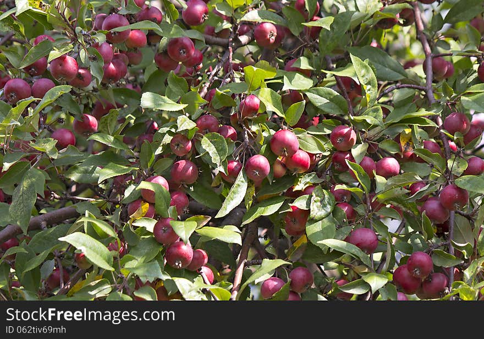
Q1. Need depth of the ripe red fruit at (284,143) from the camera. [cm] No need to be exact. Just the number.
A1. 101

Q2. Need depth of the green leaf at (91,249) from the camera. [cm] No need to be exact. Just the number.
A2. 90

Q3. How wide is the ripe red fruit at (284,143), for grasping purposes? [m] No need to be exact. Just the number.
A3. 0.03

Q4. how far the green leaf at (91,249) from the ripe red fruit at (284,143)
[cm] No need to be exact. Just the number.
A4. 25

